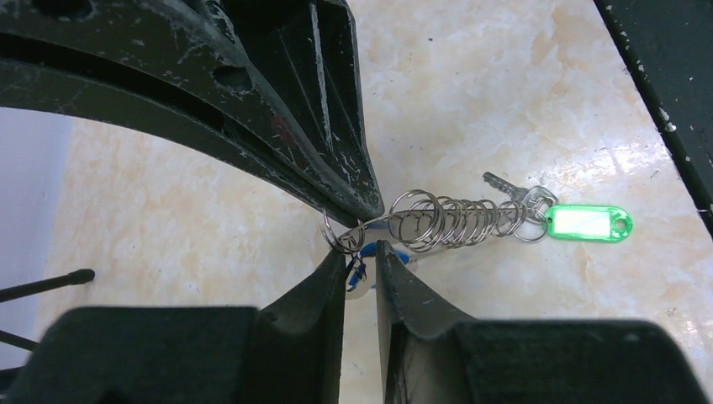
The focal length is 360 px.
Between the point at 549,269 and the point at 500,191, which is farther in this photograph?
the point at 500,191

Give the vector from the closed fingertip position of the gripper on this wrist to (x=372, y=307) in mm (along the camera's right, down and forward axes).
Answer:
(8, 61, 128)

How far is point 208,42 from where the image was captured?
0.245ft

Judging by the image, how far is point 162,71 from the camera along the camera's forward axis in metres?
0.080

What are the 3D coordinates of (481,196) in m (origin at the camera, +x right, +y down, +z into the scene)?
(0.087, -0.004, 0.264)

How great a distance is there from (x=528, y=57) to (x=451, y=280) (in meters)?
0.179

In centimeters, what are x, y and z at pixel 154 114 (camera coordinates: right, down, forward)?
(-5.4, -2.3, 9.4)

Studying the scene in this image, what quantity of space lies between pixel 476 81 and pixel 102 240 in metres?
0.482

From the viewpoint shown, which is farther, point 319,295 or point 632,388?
point 319,295

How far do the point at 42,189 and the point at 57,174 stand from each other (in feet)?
0.104

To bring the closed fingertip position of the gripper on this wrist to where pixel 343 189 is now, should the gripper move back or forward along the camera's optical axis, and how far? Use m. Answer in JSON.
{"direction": "back", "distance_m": 0.025}

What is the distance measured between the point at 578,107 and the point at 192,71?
25.6 centimetres

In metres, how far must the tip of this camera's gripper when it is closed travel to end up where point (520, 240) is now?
0.142

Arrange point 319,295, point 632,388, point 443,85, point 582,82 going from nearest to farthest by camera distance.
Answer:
point 632,388 < point 319,295 < point 582,82 < point 443,85

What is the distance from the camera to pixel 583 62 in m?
0.258

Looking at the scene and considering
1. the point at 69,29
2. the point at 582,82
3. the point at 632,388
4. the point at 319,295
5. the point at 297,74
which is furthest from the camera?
the point at 582,82

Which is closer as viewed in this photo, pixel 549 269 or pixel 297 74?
pixel 297 74

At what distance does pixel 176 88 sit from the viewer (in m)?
0.093

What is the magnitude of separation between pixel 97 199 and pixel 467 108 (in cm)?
50.1

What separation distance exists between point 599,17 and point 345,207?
25.9 centimetres

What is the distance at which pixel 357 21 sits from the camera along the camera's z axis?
36.8 cm

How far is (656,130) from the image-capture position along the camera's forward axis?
22.6cm

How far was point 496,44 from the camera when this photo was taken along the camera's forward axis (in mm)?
292

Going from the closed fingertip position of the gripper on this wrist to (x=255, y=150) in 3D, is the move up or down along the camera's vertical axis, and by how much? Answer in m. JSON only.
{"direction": "up", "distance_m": 0.035}

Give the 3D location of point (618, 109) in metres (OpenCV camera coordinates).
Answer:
(0.170, -0.061, 0.239)

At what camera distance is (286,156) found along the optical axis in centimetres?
11.0

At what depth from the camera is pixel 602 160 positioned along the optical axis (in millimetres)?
235
